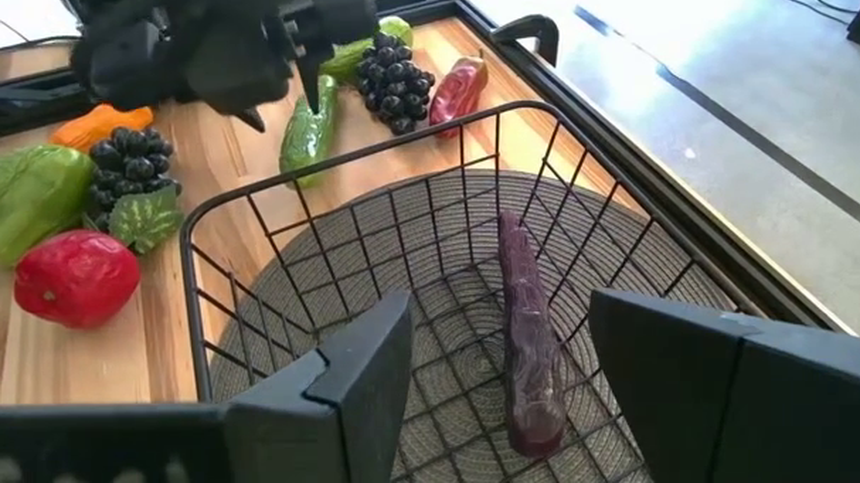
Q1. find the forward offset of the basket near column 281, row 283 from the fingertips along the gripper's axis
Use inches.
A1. roughly 8.5 inches

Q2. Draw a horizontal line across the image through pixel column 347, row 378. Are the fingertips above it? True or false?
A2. true

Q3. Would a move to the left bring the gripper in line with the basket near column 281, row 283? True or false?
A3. true

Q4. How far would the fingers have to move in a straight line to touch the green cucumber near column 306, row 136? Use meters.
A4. roughly 0.370 meters

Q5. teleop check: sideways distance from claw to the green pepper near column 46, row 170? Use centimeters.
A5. left by 33.8 centimeters

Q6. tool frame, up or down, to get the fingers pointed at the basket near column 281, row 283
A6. down

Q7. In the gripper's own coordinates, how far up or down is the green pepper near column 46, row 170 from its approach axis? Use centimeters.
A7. down by 2.7 centimeters

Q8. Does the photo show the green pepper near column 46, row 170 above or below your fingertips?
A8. above

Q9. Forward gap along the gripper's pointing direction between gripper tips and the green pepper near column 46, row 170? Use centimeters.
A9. roughly 25.3 centimeters

